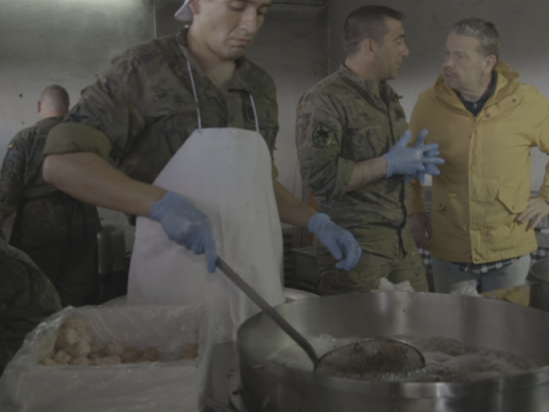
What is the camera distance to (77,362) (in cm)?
98

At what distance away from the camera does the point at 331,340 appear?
1.19 metres

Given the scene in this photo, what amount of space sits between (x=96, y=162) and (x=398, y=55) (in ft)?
5.02

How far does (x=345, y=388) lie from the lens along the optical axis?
2.57 feet

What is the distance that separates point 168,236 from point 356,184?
104cm

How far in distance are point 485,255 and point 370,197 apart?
549 mm

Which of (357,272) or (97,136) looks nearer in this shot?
(97,136)

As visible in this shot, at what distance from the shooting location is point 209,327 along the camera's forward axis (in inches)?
41.4

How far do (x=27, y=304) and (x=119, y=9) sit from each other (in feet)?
11.8

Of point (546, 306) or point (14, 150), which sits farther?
point (14, 150)

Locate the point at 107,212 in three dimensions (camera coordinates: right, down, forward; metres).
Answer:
(-1.37, 0.05, 4.95)

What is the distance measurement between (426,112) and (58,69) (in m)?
3.27

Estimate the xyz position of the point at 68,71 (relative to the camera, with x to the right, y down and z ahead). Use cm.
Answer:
(-164, -107, 480)

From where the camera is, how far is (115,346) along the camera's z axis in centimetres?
108

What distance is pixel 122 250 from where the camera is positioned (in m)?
4.38

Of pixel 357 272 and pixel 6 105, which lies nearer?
pixel 357 272

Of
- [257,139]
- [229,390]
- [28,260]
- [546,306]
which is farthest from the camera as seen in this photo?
[28,260]

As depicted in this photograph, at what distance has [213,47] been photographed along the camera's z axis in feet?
4.92

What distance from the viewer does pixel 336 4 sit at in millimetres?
5626

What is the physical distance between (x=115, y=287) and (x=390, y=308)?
3.37 meters

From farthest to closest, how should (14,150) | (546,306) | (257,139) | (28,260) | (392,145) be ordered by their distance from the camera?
(14,150) → (392,145) → (28,260) → (257,139) → (546,306)

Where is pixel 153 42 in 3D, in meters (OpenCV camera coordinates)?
(-0.30, -0.41, 1.50)

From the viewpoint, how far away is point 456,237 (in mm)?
2497
